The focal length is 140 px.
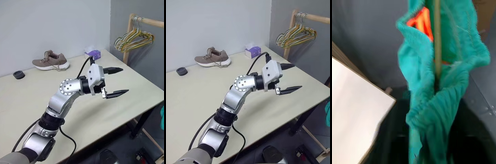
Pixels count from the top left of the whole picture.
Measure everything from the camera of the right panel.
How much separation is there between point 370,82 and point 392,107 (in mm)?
303

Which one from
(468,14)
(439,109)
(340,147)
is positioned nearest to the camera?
(439,109)

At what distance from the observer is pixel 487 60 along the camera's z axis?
7.8cm

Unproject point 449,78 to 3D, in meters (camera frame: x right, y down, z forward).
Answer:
(0.018, -0.002, 0.070)

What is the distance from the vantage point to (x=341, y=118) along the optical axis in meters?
0.320

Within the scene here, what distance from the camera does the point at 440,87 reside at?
0.070 meters

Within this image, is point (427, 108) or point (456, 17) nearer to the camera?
point (427, 108)

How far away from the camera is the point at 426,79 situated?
7.1cm

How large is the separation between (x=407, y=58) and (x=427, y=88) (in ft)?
0.159

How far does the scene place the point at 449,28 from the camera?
0.316ft

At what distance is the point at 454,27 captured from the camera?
95 millimetres

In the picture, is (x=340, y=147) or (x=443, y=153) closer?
(x=443, y=153)

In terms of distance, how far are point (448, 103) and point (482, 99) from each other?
101.9 centimetres

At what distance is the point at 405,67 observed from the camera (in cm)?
11.1

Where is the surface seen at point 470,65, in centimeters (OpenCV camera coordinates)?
(3.0, -0.9, 7.2)

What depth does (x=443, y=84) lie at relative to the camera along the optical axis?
7.0 cm
